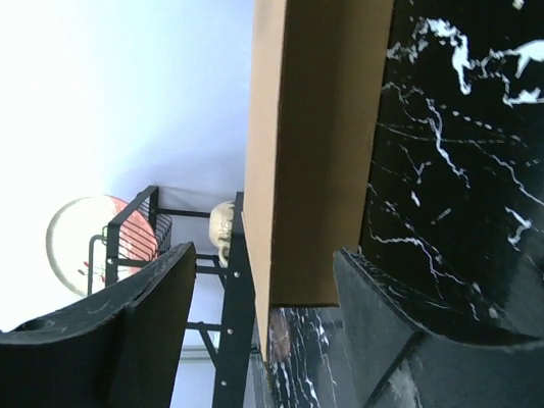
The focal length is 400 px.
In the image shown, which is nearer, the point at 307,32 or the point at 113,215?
the point at 307,32

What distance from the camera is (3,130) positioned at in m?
0.736

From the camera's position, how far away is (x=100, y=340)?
2.55 inches

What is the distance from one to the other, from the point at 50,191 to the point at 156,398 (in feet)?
2.648

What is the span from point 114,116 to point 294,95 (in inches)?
25.00

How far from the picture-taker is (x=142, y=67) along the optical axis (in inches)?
28.86

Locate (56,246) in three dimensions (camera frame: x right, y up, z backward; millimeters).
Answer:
(-391, -77, -714)

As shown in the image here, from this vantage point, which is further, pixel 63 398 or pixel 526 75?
pixel 526 75

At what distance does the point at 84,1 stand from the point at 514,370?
0.821 metres

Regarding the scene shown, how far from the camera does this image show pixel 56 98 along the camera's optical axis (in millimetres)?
730

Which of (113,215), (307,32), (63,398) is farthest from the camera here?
(113,215)

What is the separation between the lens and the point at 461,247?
0.147 m

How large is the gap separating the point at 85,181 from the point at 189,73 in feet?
0.981

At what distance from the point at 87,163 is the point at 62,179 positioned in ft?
0.194

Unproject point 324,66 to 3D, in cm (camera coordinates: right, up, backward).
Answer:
(2.8, 7.4, -21.3)

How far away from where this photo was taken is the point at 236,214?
0.693 metres

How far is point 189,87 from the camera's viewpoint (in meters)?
0.756

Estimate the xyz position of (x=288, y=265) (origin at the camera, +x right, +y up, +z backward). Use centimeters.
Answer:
(1.0, -3.8, -24.8)

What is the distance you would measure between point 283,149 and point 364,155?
1.94 inches

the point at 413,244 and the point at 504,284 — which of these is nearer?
the point at 504,284

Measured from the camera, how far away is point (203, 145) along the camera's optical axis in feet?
2.619

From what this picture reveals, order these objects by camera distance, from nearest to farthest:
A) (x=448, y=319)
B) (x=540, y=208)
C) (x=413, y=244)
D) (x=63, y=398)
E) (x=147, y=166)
(x=63, y=398)
(x=448, y=319)
(x=540, y=208)
(x=413, y=244)
(x=147, y=166)

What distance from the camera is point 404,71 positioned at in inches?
7.69
